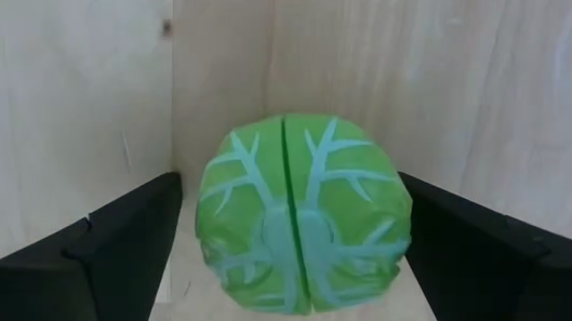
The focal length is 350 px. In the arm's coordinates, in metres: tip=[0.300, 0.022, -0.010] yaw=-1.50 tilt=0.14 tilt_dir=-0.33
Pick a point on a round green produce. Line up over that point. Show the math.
Round green produce: pixel (303, 215)
Spot straight below the gripper: (285, 190)
Gap right in the picture ≈ 0.000 m
Gap up in the picture ≈ 0.008 m, ignoring height (the point only appears below the landing spot because of the viewpoint)
Picture right, in the arm's axes = (cos(yaw), sin(yaw)) = (cos(-1.50), sin(-1.50)) = (0.071, -0.997)
Picture up, in the arm's axes = (-sin(yaw), cos(yaw)) = (0.997, 0.071)
Move = gap right × picture right + gap up × picture up = 0.000 × (0.071, -0.997) + 0.008 × (0.997, 0.071) = (0.008, 0.001) m
Target = tip + move = (0.300, 0.022) + (0.008, 0.001) = (0.308, 0.023) m
Distance to move = √(0.008² + 0.001²) = 0.008 m
Already lined up (within 0.02 m)? 0.008 < 0.02, so yes
